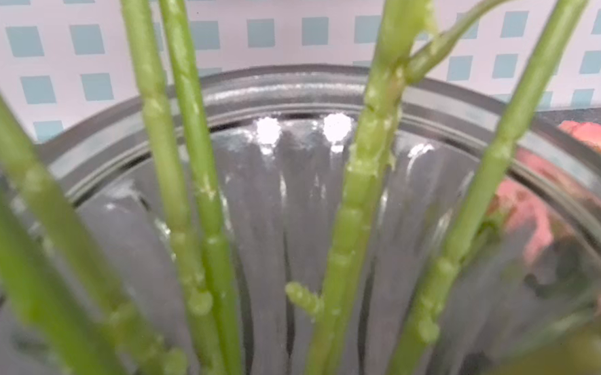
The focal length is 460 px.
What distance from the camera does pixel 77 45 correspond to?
46.7cm

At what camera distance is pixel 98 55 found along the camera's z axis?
0.475m

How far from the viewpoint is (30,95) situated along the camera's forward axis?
0.489 metres

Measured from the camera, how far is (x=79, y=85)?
0.490 metres

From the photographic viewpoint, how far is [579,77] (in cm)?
57.4

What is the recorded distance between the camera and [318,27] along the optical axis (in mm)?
491
